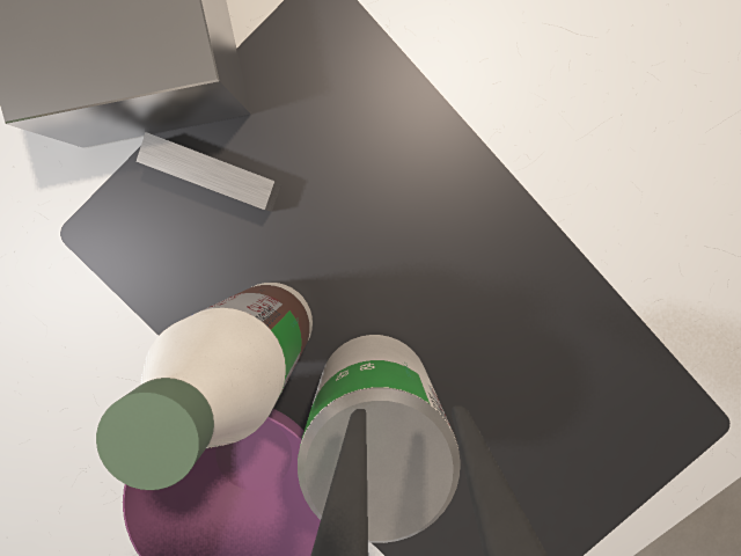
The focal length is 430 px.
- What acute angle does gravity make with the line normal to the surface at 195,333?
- 66 deg
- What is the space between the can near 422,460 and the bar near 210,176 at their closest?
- 4.0 inches
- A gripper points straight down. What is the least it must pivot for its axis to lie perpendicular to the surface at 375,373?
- 90 deg
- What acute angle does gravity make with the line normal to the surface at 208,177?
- 0 deg
